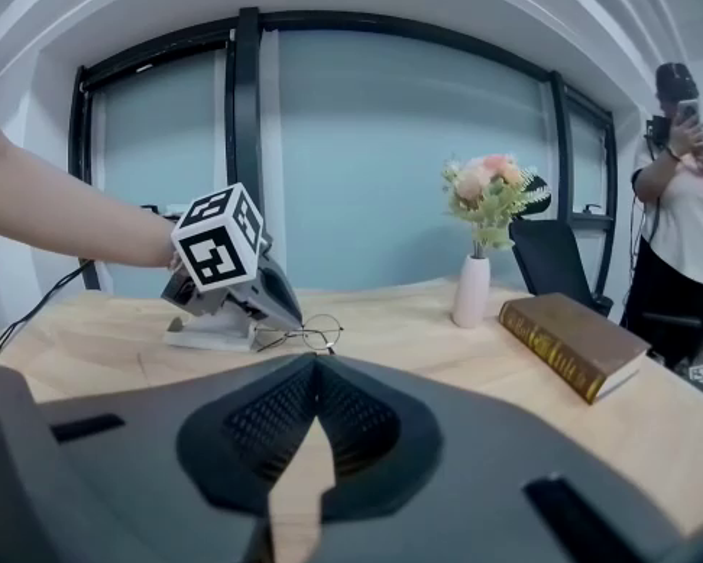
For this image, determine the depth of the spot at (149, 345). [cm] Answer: 28.7 centimetres
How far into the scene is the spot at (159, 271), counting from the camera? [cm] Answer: 75.1 centimetres
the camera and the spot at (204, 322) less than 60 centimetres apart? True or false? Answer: True
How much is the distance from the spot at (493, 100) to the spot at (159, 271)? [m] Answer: 1.773 metres
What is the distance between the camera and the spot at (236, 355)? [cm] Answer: 30.2 centimetres
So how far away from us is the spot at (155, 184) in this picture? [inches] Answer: 25.3 inches
